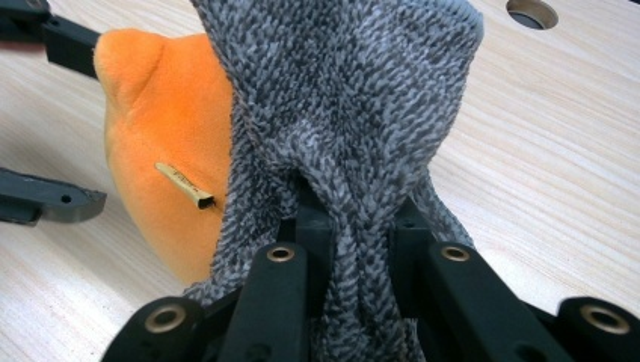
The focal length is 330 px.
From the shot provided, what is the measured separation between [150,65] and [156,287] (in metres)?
0.12

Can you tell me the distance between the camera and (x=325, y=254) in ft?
0.25

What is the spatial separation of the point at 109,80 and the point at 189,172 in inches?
1.93

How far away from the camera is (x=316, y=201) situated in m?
0.08

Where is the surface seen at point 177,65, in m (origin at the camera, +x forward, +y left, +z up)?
(0.133, 0.058, 0.047)

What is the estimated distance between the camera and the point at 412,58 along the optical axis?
0.08 meters

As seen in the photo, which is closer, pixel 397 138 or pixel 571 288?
pixel 397 138

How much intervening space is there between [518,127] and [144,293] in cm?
27.9

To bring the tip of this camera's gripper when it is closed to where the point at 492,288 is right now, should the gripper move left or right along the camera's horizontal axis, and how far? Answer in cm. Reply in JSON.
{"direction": "right", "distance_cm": 2.3}

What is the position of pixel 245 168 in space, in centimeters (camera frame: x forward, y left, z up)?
(8.7, 2.0, 0.3)

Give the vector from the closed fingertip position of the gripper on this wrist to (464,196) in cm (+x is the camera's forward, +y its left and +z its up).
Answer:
(10.7, -8.8, -0.4)

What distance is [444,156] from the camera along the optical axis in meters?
0.23

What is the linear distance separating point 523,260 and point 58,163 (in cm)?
30.1

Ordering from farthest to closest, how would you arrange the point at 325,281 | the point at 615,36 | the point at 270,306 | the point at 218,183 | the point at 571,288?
the point at 615,36 > the point at 571,288 > the point at 218,183 > the point at 325,281 > the point at 270,306

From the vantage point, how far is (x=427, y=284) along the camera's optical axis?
70 mm

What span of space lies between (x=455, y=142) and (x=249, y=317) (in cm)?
22.2

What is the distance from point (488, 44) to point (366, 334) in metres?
0.30

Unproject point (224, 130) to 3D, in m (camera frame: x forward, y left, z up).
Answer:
(0.125, 0.036, 0.019)

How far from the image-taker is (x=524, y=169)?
233 mm

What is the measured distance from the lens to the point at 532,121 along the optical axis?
0.26 m

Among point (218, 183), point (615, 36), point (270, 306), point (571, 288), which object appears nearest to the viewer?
point (270, 306)

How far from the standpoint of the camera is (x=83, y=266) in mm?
183

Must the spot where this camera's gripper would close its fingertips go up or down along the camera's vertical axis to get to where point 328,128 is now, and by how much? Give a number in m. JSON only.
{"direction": "up", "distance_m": 0.019}

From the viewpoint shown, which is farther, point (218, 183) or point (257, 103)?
point (218, 183)

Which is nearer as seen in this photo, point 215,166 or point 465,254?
point 465,254

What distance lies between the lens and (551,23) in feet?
1.03

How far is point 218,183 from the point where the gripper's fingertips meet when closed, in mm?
49
